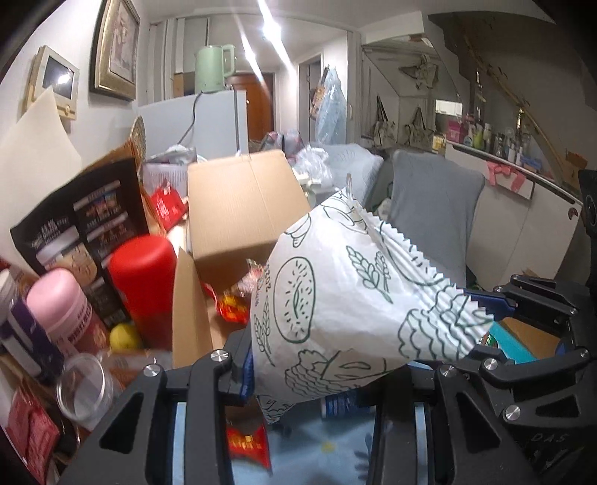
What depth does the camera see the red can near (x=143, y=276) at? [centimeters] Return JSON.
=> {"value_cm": 22.5}
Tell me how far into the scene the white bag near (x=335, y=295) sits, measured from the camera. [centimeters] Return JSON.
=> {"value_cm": 5.9}
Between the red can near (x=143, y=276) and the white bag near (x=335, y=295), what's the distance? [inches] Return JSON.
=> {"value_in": 10.0}
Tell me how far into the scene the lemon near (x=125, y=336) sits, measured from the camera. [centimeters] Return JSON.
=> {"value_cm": 24.8}
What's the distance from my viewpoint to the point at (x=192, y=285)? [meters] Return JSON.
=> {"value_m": 0.283}
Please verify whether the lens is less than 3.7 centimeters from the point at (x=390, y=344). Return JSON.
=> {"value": false}
